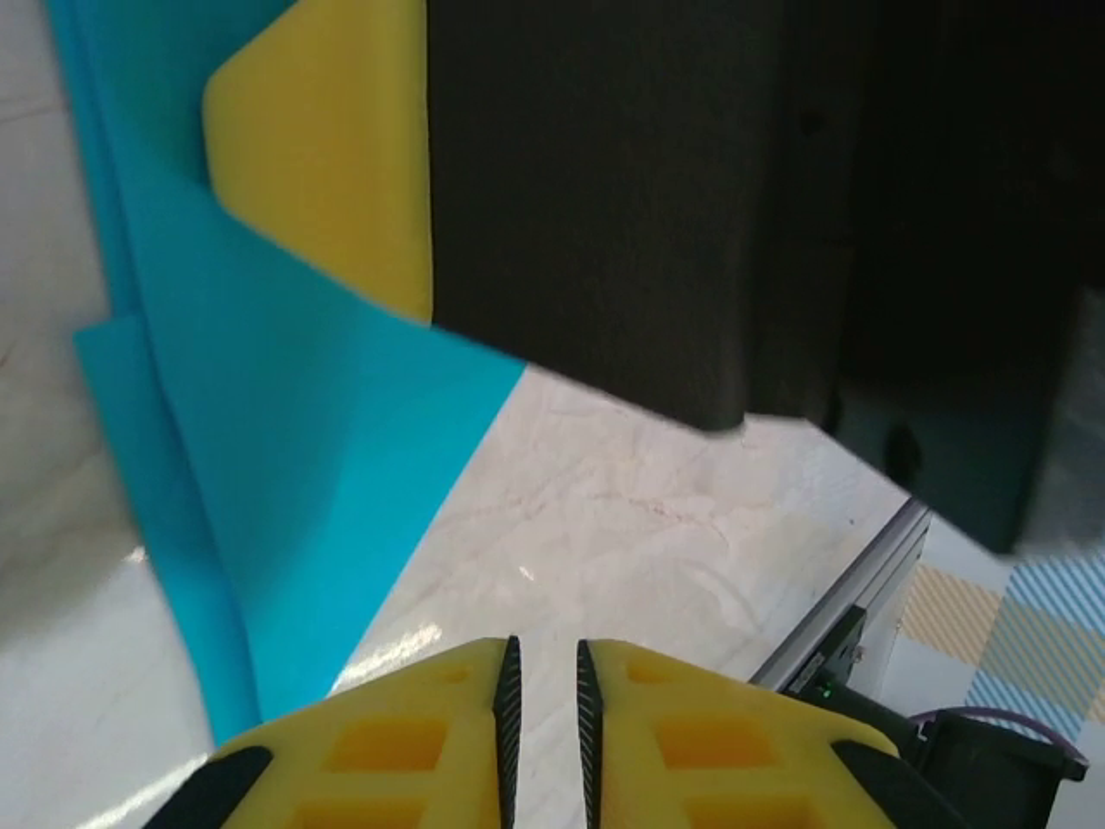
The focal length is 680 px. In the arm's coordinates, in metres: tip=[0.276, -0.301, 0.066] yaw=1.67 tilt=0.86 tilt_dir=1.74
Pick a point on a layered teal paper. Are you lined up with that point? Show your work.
Layered teal paper: pixel (294, 427)
Where the gripper would land if lowered vertically: (343, 546)
Offset right in the image ≈ -0.005 m
Offset up in the image ≈ 0.026 m
Image right, in the arm's axes = (cos(yaw), sin(yaw)) = (cos(1.67), sin(1.67)) = (-0.099, 0.995)
Image up, in the arm's axes = (-sin(yaw), cos(yaw)) = (-0.995, -0.099)
Move = offset right · image right + offset up · image up = -0.005 · (-0.099, 0.995) + 0.026 · (-0.995, -0.099) = (-0.025, -0.008) m
Target = tip + move = (0.276, -0.301) + (-0.025, -0.008) = (0.251, -0.309) m
Length of the move = √((-0.025)² + (-0.008)²) = 0.026 m
Lined up (within 0.02 m)? 0.026 ≥ 0.02, so no
